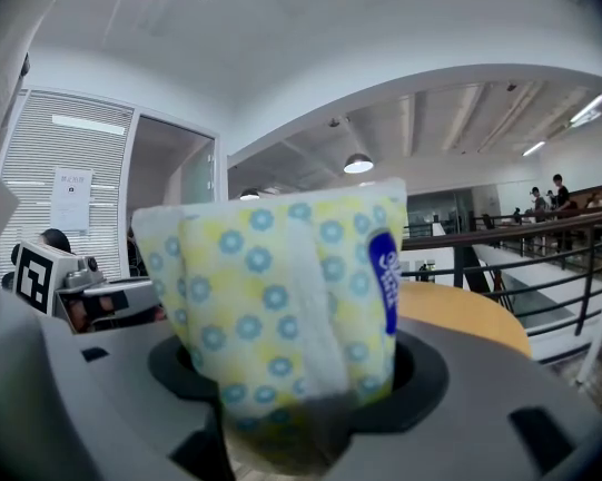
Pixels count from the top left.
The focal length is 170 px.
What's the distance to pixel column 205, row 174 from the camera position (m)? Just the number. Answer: 1.64
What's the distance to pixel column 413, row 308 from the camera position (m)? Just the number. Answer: 0.58
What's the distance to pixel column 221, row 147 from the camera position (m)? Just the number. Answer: 1.65
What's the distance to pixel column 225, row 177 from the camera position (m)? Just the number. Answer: 1.70
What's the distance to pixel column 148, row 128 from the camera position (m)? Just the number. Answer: 1.01
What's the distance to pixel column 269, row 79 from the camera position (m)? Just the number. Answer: 1.43
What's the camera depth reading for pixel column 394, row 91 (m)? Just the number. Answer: 0.90
